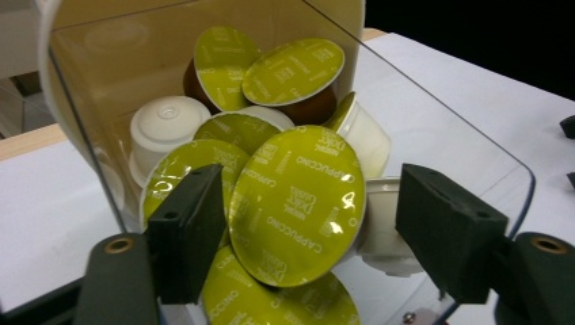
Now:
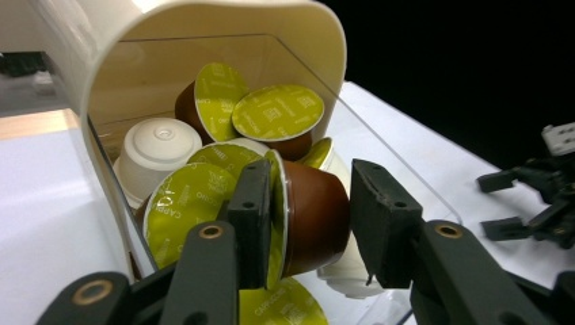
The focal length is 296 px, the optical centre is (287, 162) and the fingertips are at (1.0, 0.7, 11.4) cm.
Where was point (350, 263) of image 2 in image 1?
[390, 239]
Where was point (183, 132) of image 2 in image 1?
[189, 107]
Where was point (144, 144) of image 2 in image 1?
[149, 126]
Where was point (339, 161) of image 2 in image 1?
[367, 116]
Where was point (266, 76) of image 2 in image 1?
[281, 35]
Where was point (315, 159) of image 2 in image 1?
[337, 118]
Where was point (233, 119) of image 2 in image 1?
[243, 87]
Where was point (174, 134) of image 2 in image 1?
[178, 112]
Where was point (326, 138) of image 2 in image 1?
[351, 93]
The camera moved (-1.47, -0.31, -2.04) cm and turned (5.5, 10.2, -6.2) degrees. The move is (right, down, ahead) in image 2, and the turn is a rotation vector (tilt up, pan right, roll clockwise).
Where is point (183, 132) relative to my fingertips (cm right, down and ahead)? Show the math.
In image 1: (189, 107)
Lens distortion: small
Corrected for the turn = (189, 107) rotated by (-5.5, -10.2, 6.2) degrees = (134, 119)
Shift in x = 134 - 183 = -49 px
Pixels from centre = 134 - 287 = -153 px
Depth = (focal length · move right - pixels from centre · move ahead) / shift = (296 · (-1.47) - (-153) · (-2.04)) / (-49) = (-435.12 - 312.12) / (-49) = -747.24 / (-49) = 15.2 cm
Right of the camera = (x - centre x) · depth / focal length = (183 - 287) · 15.2 / 296 = -5.3 cm
Down from the camera = (y - centre y) · depth / focal length = (132 - 162) · 15.2 / 296 = -1.5 cm
From the fingertips = (right, down, depth) - fingertips = (-5.3, -1.5, 15.2) - (1.0, 0.7, 11.4) = (-6.3, -2.2, 3.8) cm
Between the fingers? no
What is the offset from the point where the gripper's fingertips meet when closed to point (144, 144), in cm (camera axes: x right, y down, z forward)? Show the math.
In image 1: (149, 126)
Lens distortion: small
Corrected for the turn = (149, 126) rotated by (-5.5, -10.2, 6.2) degrees = (84, 133)
Shift in x = 84 - 144 = -60 px
Pixels from centre = 84 - 287 = -203 px
Depth = (focal length · move right - pixels from centre · move ahead) / shift = (296 · (-1.47) - (-203) · (-2.04)) / (-60) = (-435.12 - 414.12) / (-60) = -849.24 / (-60) = 14.2 cm
Right of the camera = (x - centre x) · depth / focal length = (144 - 287) · 14.2 / 296 = -6.9 cm
Down from the camera = (y - centre y) · depth / focal length = (144 - 162) · 14.2 / 296 = -0.9 cm
From the fingertips = (right, down, depth) - fingertips = (-6.9, -0.9, 14.2) - (1.0, 0.7, 11.4) = (-7.9, -1.6, 2.8) cm
Between the fingers? no
